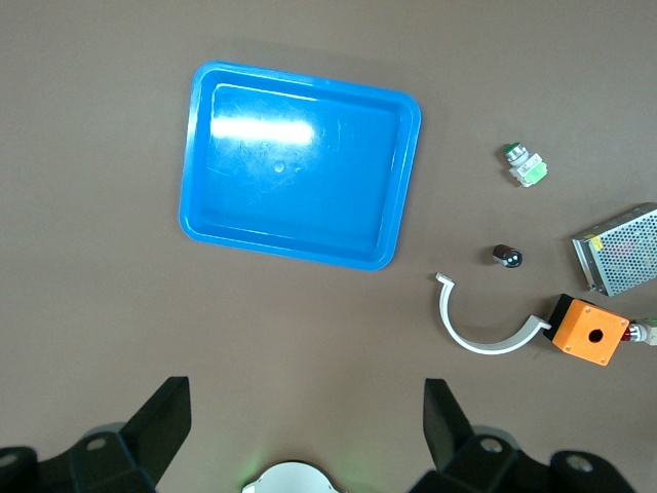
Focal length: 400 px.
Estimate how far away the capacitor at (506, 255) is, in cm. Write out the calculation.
Real size ≈ 4.4 cm
Edges: (492, 250), (520, 261)
Apparent size = √((520 − 492)² + (261 − 250)²) = 30 px
Distance from the camera = focal length × real size / apparent size = 400 × 4.4 / 30 = 58.7 cm
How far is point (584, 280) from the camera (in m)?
0.626
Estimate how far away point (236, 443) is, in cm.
69.8
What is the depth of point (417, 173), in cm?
60.2
